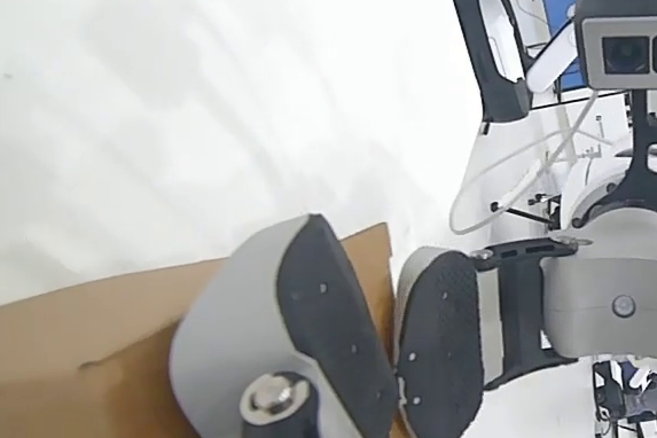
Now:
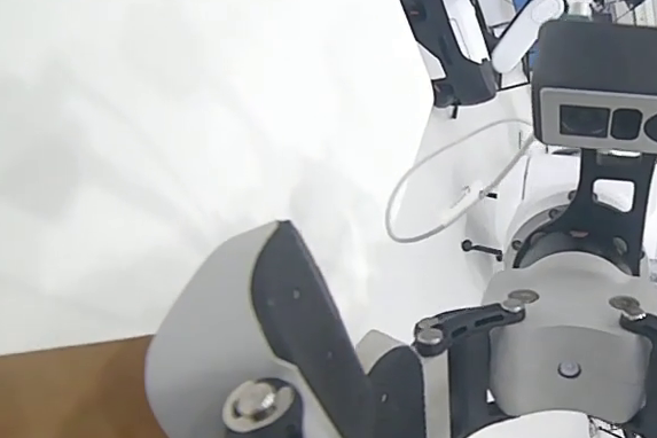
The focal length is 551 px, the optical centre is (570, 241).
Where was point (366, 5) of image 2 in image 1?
[426, 18]
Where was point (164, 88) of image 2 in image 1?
[247, 87]
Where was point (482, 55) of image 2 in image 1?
[517, 74]
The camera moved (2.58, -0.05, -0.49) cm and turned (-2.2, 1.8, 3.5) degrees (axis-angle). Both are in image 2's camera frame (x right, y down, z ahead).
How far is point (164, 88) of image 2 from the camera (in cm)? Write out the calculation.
Same point in image 1: (247, 87)
Lens distortion: too large to triangulate
Estimated depth ~ 24.0 cm
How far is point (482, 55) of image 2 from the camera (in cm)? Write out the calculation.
Same point in image 1: (517, 74)
Lens distortion: small
Without the rotation = (517, 74) rotated by (2.2, -1.8, -3.5) degrees = (488, 54)
Shift in x = 488 - 482 = 6 px, too small to triangulate
Estimated depth ~ 266.3 cm
